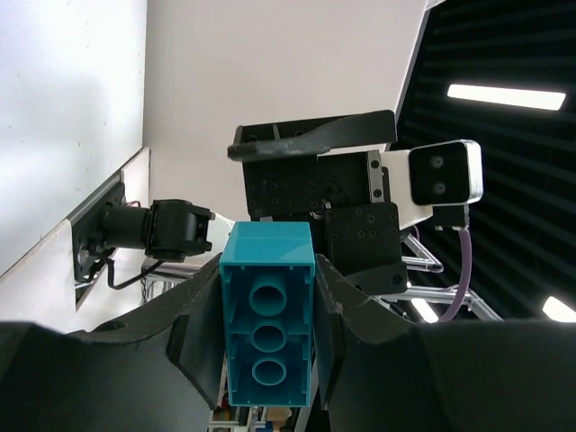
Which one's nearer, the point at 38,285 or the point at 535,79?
the point at 38,285

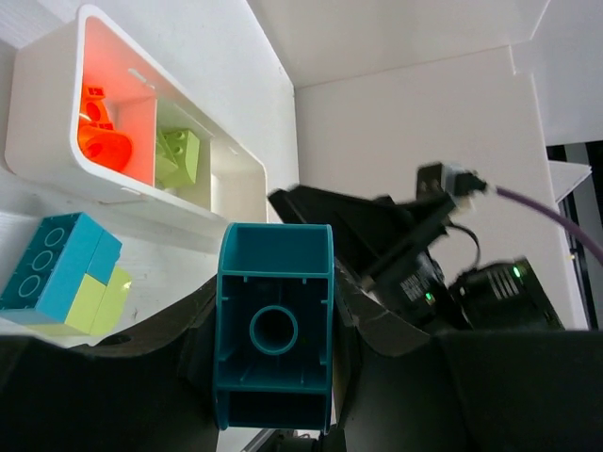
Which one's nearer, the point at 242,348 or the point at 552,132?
the point at 242,348

